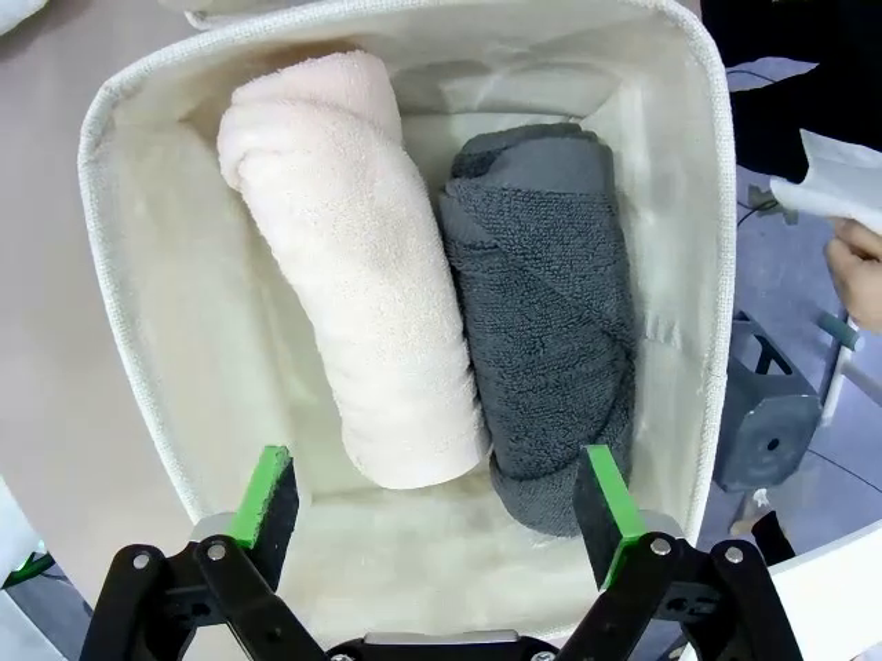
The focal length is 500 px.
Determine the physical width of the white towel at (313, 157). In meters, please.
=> 0.060 meters
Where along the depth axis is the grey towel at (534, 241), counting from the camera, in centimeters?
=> 19.8 centimeters
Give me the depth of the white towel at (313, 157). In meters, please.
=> 0.164 meters
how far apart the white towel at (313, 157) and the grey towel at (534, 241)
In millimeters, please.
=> 92 millimeters
